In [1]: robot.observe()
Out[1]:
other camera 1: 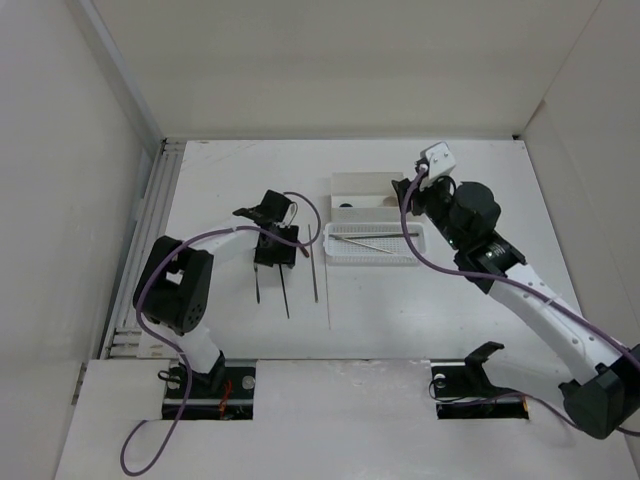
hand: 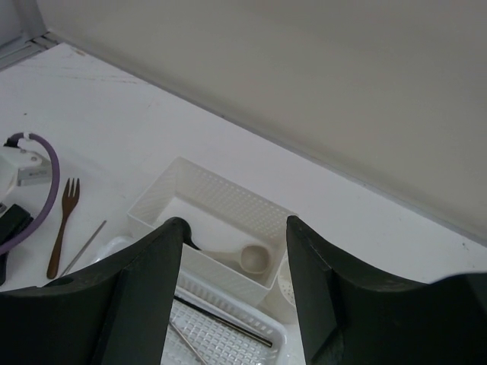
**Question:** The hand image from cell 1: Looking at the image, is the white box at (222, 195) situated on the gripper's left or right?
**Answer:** Left

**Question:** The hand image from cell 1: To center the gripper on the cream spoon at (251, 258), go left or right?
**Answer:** Right

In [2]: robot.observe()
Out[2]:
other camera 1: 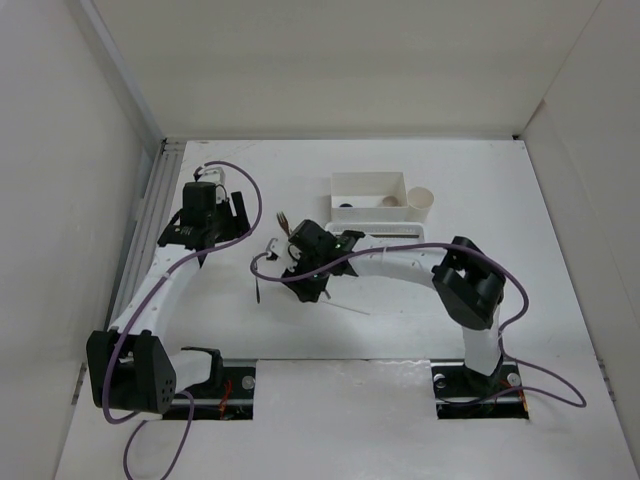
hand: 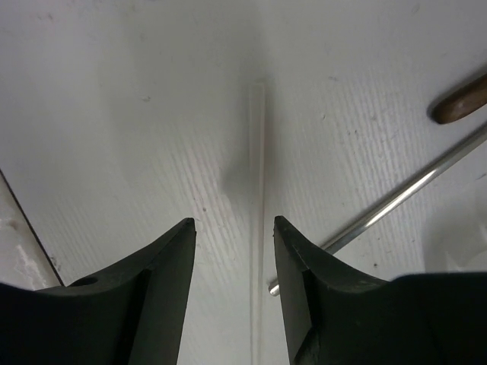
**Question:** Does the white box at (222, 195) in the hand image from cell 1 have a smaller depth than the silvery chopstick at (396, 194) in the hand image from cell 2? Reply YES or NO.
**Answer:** NO

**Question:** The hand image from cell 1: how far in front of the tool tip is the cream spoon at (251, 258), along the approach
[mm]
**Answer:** 123 mm

